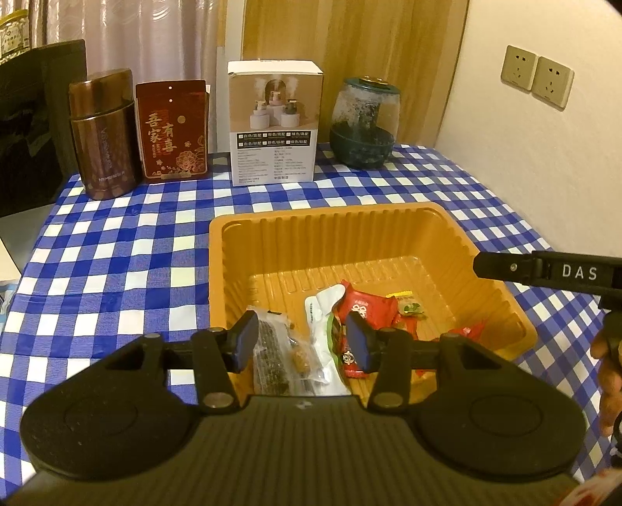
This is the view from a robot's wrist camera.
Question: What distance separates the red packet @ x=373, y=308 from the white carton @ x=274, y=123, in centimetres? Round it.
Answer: about 29 centimetres

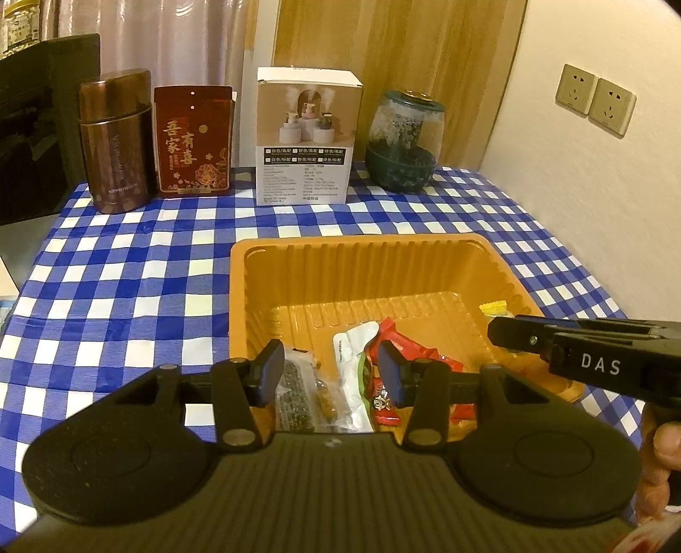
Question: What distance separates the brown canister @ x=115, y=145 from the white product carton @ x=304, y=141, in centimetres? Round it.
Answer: about 26 centimetres

